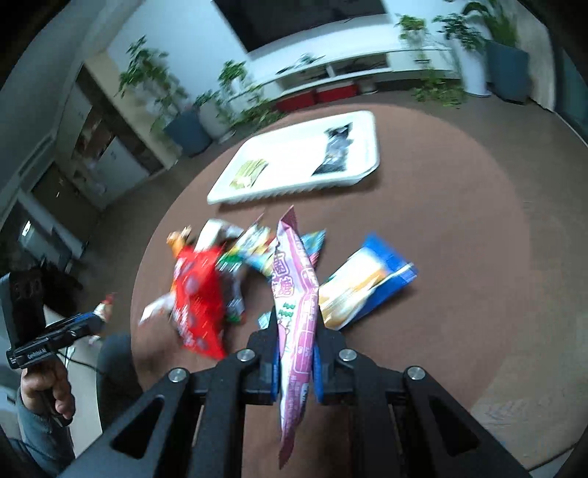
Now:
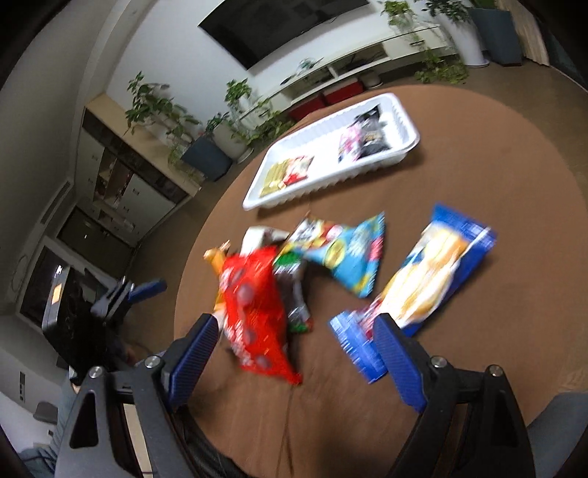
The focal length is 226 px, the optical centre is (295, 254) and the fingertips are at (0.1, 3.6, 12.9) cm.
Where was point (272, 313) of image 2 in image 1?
[212, 305]
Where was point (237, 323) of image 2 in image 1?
[183, 308]
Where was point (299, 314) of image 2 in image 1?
[235, 308]
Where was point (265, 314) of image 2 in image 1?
[206, 305]
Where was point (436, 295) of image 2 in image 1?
[348, 313]
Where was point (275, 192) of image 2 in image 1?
[239, 190]
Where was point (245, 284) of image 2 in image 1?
[193, 276]
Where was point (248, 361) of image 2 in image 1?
[191, 341]
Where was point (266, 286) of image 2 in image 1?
[209, 280]
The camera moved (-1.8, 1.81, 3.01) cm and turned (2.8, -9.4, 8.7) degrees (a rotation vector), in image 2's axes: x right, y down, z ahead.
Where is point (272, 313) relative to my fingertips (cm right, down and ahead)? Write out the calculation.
In image 1: (212, 305)
Lens distortion: too large to triangulate
Depth by eye ~ 18.0 cm
Right of the camera = (x - centre x) * depth / focal length = (272 - 295) * 18.0 / 226 = -1.8 cm
Down from the camera = (y - centre y) * depth / focal length = (313 - 254) * 18.0 / 226 = 4.7 cm
From the fingertips = (right, down, depth) - fingertips = (-1.8, 4.7, 18.0) - (0.1, 3.6, 12.9) = (-1.9, 1.1, 5.1) cm
If I closed now, would that point be between the fingertips? no
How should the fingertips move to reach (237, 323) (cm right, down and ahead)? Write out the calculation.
In image 1: (183, 308)
Lens distortion: too large to triangulate
Depth by eye ~ 18.1 cm
Right of the camera ~ -4.9 cm
Down from the camera ~ 5.8 cm
From the fingertips = (right, down, depth) - fingertips = (-4.9, 5.8, 18.1) - (0.1, 3.6, 12.9) = (-5.0, 2.2, 5.2) cm
If I closed now, would that point be between the fingertips? no
